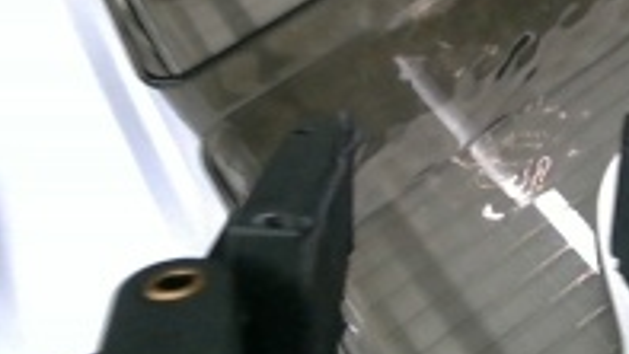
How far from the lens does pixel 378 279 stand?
0.22 m

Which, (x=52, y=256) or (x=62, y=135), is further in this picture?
(x=62, y=135)

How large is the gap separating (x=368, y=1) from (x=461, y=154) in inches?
2.77

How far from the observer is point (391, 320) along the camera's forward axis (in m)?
0.21

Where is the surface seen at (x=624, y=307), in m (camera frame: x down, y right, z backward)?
(0.036, 0.085, -0.185)

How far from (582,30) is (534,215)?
0.07 meters

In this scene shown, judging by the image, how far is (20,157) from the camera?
293 millimetres

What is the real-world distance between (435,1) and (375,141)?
5.4cm

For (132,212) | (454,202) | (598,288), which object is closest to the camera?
(598,288)

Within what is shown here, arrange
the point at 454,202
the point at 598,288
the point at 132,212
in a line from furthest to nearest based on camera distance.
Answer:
1. the point at 132,212
2. the point at 454,202
3. the point at 598,288

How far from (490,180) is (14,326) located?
16.6 cm

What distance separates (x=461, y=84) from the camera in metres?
0.23

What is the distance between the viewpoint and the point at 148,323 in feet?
0.22

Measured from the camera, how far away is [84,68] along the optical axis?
1.014 feet

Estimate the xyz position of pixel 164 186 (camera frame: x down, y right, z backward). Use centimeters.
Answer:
(0.3, -5.3, -26.5)

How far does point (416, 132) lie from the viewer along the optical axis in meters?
0.24

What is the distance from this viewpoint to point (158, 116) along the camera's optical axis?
0.28 metres

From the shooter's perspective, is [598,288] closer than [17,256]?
Yes

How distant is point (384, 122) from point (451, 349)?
73 millimetres

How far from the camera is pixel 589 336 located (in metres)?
0.19

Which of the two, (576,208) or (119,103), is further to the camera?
(119,103)

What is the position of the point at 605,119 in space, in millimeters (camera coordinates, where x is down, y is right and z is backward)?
(-19, 98, -222)

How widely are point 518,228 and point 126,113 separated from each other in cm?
16.2
